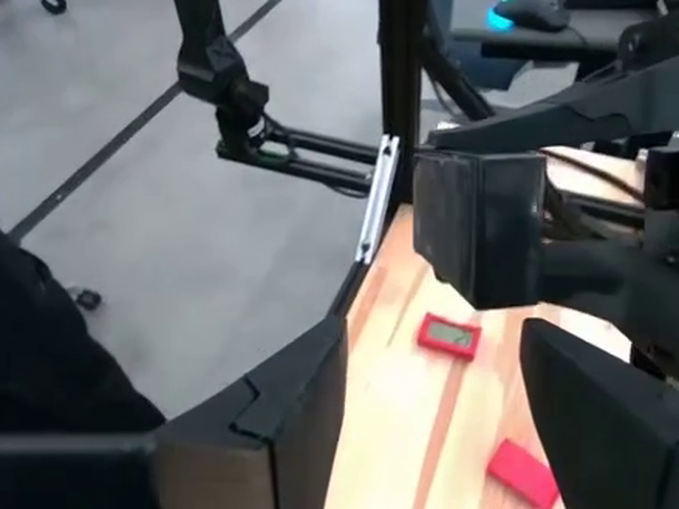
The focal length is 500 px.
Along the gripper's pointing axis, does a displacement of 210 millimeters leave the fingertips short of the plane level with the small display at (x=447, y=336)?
yes

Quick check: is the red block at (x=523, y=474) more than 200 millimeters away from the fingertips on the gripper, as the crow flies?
yes

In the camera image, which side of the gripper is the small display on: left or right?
right

